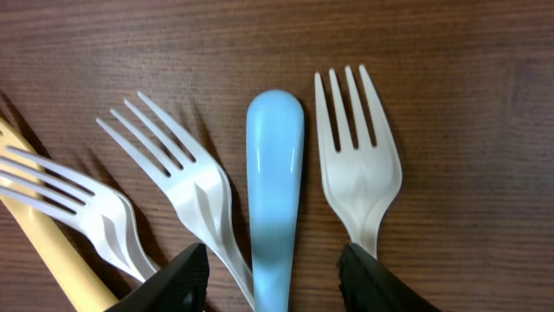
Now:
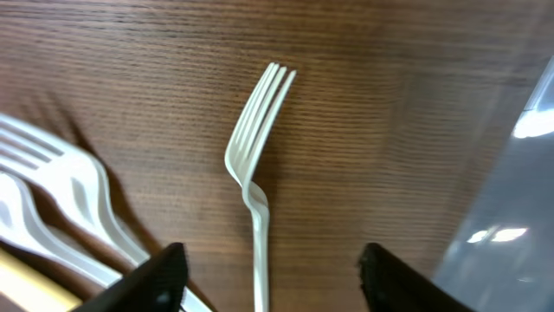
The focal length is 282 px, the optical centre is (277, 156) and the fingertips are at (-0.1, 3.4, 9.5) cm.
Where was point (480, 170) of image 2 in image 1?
out of view
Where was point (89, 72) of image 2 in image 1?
[205, 91]
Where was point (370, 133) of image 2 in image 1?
[479, 129]
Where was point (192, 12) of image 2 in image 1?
[294, 30]
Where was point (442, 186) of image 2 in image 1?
out of view
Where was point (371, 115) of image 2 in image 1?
[477, 110]
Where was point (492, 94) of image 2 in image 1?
out of view
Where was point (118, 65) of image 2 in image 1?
[227, 82]
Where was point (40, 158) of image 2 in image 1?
[173, 162]
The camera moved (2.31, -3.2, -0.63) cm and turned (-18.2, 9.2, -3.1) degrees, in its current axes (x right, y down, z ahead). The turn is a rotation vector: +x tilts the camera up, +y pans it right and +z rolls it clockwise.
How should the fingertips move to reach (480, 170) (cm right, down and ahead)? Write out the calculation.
In image 1: out of view, so can't triangulate
Depth by eye ≈ 12.6 cm
Right of the camera = (x - centre x) * depth / focal length = (480 - 277) * 12.6 / 282 = 9.1 cm
Down from the camera = (y - centre y) * depth / focal length = (170 - 156) * 12.6 / 282 = 0.6 cm
From the fingertips = (right, down, depth) - fingertips = (9.1, 0.6, 12.6) - (-0.1, 3.4, 9.5) = (9.2, -2.8, 3.1) cm
Between the fingers? no
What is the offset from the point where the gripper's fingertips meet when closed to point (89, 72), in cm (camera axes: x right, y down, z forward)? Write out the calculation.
In image 1: (205, 91)
Lens distortion: small
Without the rotation = (205, 91) rotated by (18.2, -9.2, 3.1) degrees = (146, -29)
Parallax in y = -29 - 72 = -101 px
Pixels from centre = -29 - 156 = -185 px
Depth = (focal length * move down - pixels from centre * move ahead) / parallax = (282 * (-3.2) - (-185) * (-0.63)) / (-101) = (-902.4 - 116.55) / (-101) = -1018.95 / (-101) = 10.1 cm
Right of the camera = (x - centre x) * depth / focal length = (89 - 277) * 10.1 / 282 = -6.7 cm
Down from the camera = (y - centre y) * depth / focal length = (72 - 156) * 10.1 / 282 = -3.0 cm
From the fingertips = (right, down, depth) - fingertips = (-6.7, -3.0, 10.1) - (-0.1, 3.4, 9.5) = (-6.6, -6.4, 0.6) cm
Between the fingers? no
